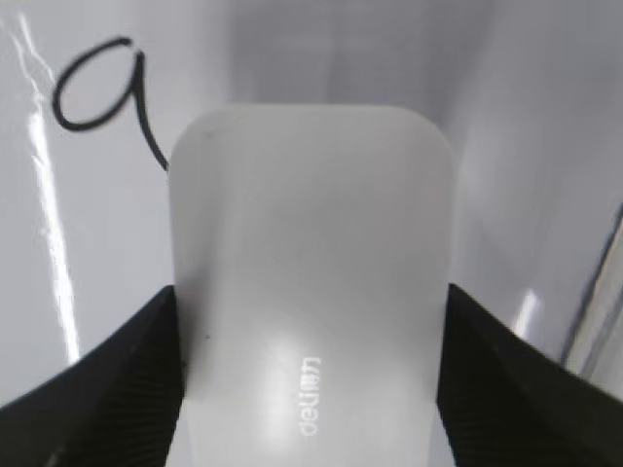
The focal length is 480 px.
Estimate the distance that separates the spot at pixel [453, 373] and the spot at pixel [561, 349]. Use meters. roughly 0.149m
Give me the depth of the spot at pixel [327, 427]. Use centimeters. roughly 12.4cm
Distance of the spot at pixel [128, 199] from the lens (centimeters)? roughly 20.2cm
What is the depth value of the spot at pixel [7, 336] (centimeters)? roughly 23.8cm
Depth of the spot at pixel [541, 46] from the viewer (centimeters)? roughly 16.4cm
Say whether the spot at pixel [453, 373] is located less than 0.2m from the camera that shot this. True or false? true
